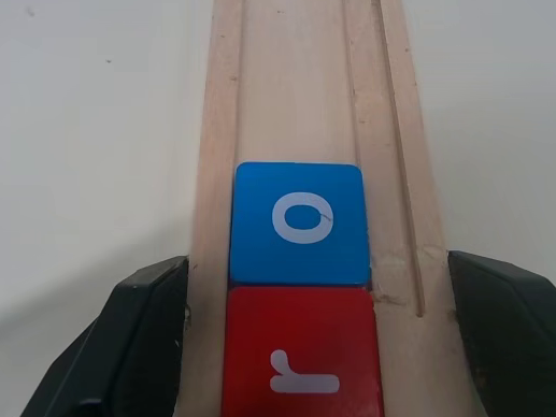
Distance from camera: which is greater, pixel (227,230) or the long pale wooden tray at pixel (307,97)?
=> the long pale wooden tray at pixel (307,97)
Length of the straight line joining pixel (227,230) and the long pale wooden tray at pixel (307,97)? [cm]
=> approx. 5.0 cm
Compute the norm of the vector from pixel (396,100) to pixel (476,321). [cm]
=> approx. 6.8 cm
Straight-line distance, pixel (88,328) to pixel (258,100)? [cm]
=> approx. 8.1 cm
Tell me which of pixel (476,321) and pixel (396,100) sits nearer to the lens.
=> pixel (476,321)
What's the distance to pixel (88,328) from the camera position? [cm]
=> approx. 7.0 cm
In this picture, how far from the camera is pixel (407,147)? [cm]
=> approx. 11.7 cm
